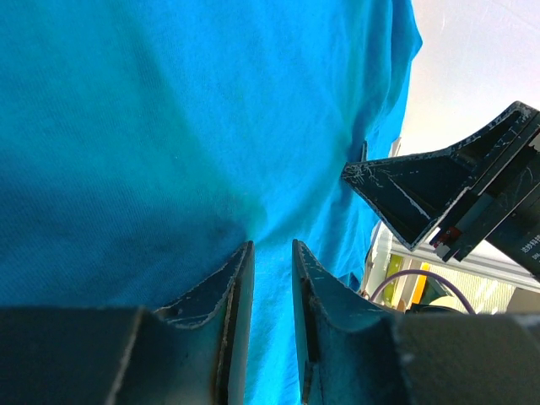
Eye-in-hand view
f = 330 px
Input: Which object has the greater depth, pixel (x=195, y=187) or pixel (x=51, y=288)?
Output: pixel (x=195, y=187)
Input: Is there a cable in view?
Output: Yes, a thin curved one.
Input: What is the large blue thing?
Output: A piece of cloth.
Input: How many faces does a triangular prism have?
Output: A triangular prism has five faces.
Input: Which of pixel (x=402, y=22) and the cloth near (x=170, y=126) is at the front, depth-wise?
Output: the cloth near (x=170, y=126)
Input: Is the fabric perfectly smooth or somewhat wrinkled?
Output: It is somewhat wrinkled, with soft folds.
